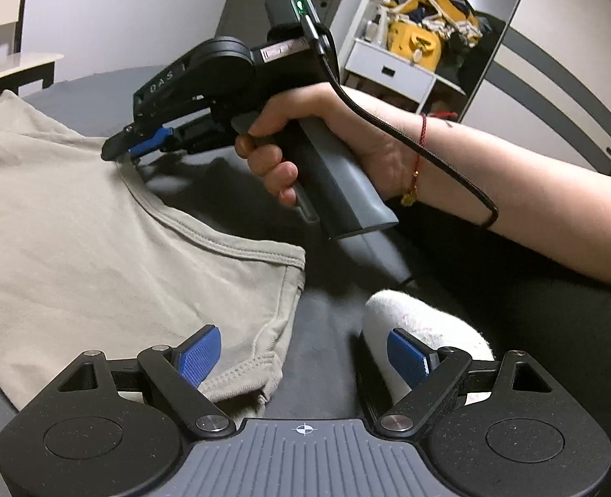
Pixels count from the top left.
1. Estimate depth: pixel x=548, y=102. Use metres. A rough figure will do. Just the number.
1.34
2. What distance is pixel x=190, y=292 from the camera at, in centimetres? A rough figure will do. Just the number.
17
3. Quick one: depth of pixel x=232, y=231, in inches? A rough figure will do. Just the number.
9
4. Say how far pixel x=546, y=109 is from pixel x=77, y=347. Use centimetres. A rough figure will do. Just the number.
222
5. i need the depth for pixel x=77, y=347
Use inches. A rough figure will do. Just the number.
5
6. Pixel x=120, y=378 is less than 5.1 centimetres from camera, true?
no
